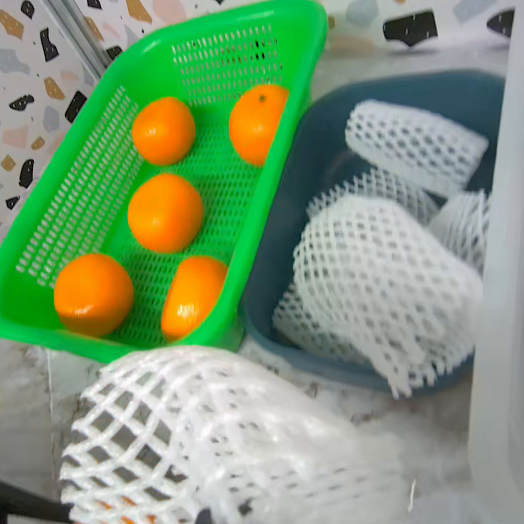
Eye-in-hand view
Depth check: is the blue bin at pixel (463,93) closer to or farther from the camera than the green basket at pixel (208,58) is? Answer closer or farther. closer
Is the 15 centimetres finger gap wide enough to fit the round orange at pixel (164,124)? yes
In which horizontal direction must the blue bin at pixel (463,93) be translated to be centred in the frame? left
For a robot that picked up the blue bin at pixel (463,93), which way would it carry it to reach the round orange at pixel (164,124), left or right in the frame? left
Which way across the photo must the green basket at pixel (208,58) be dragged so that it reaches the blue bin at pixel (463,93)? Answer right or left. right
